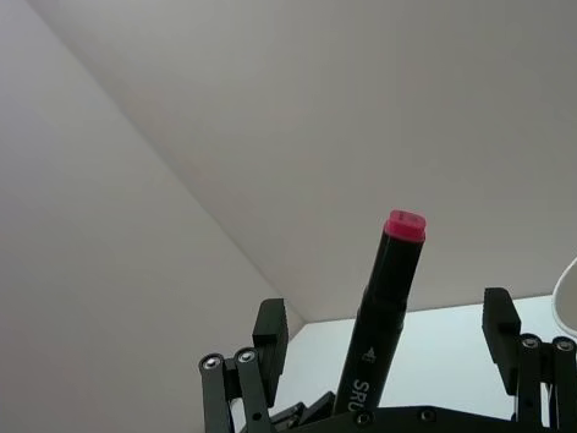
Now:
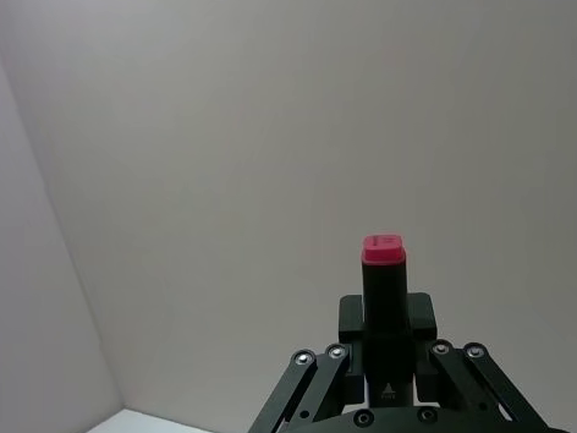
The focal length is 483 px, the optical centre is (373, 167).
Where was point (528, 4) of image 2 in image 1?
out of view
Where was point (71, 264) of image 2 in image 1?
[211, 222]
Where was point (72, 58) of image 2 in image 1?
[135, 37]
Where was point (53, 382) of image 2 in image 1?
[237, 317]
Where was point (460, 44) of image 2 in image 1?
out of view
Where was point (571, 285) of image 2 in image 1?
out of view
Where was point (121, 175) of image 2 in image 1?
[218, 125]
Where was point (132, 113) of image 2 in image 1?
[203, 62]
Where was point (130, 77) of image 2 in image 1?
[188, 30]
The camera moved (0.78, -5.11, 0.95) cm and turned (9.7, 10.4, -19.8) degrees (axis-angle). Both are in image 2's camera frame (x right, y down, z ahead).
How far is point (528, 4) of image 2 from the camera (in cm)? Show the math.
In image 1: out of view, so can't triangulate
Depth ≈ 28.0 cm
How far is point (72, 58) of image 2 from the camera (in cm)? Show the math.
In image 1: (135, 37)
Lens distortion: small
With the camera's turn undone = (135, 37) rotated by (-9.7, -10.4, 19.8) degrees = (81, 20)
Parallax in y = 20 − 58 = -38 px
Pixels from centre = 20 − 167 = -147 px
Depth = (focal length × move down − pixels from centre × move ahead) / parallax = (483 × (-5.11) − (-147) × 0.95) / (-38) = (-2468.13 − (-139.65)) / (-38) = -2328.48 / (-38) = 61.3 cm
